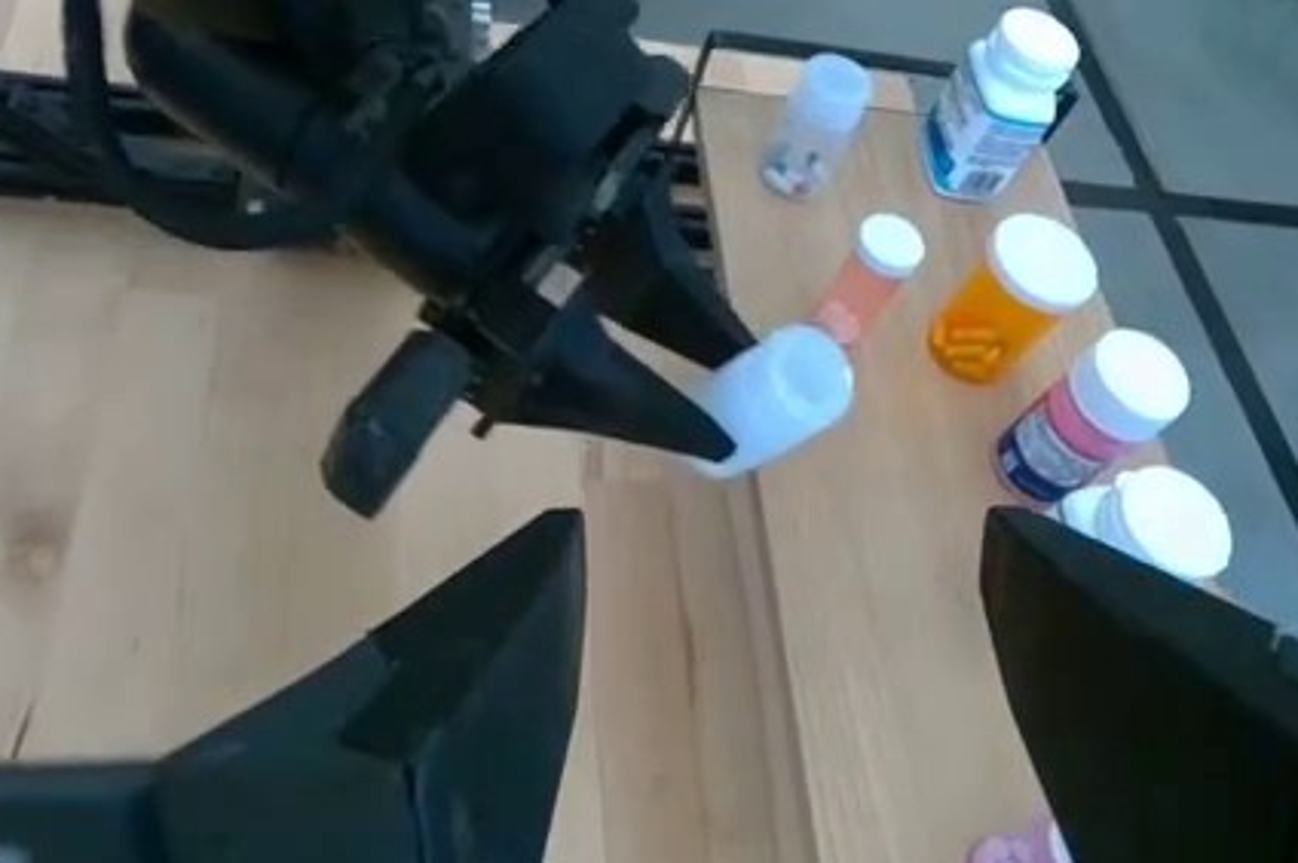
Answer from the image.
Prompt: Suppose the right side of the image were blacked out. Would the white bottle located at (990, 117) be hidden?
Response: yes

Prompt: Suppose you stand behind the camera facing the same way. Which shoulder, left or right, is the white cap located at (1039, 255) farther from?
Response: left

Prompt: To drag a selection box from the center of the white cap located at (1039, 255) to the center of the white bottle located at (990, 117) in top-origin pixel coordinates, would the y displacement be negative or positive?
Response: negative

